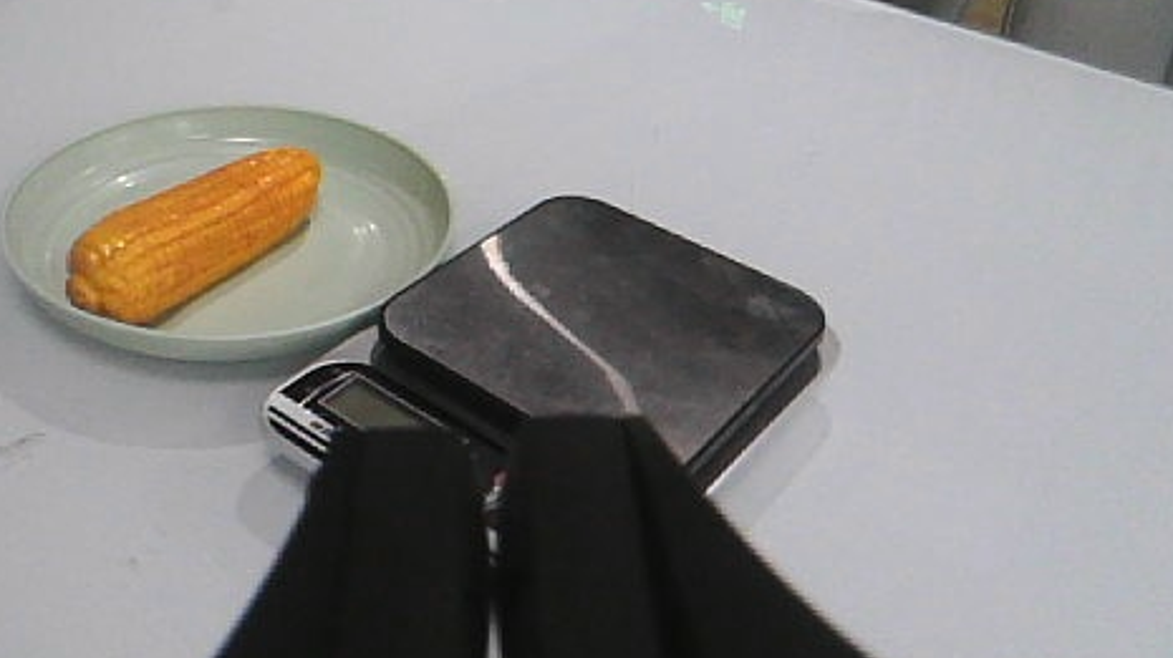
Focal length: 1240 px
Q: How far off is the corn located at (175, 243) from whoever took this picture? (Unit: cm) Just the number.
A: 50.5
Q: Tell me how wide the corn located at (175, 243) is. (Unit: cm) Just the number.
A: 4.4
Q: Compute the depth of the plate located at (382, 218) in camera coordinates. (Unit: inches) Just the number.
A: 23.2
